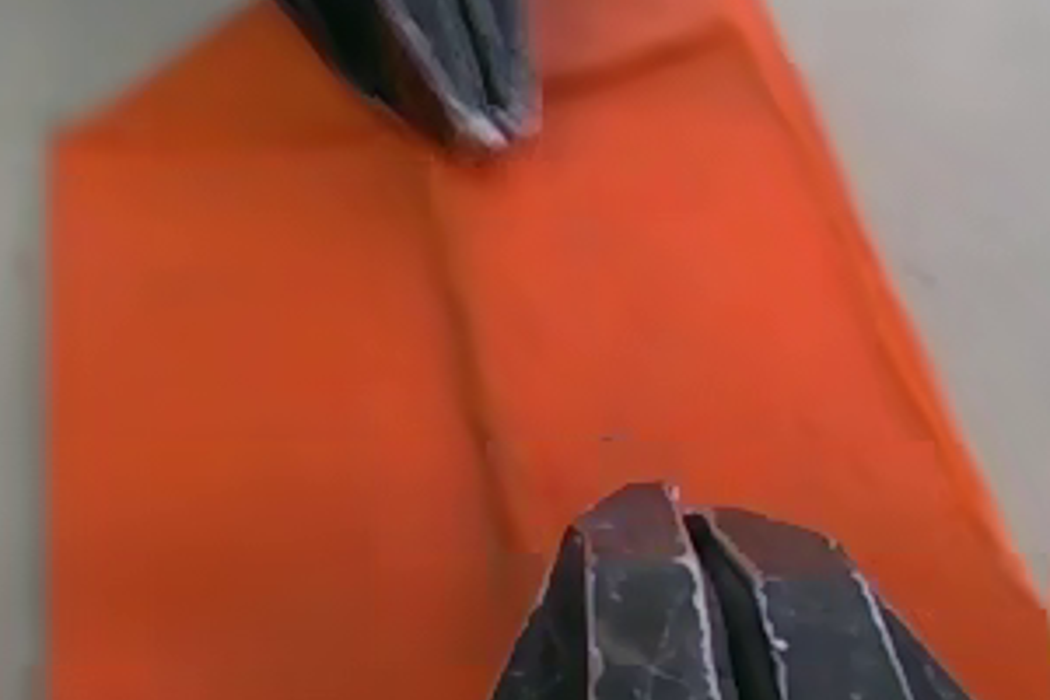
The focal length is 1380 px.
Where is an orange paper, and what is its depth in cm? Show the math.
Location: (355, 365)
Edges: (54, 630), (866, 242)
Span in the image = sqrt((866 - 54)^2 + (630 - 242)^2) = 900 px
Physical span: about 7.7 cm
Distance = focal length * physical span / span in the image = 1380 * 7.7 / 900 = 11.8 cm
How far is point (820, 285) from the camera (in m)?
0.124
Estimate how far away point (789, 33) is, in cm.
14.2
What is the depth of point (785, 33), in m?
0.142
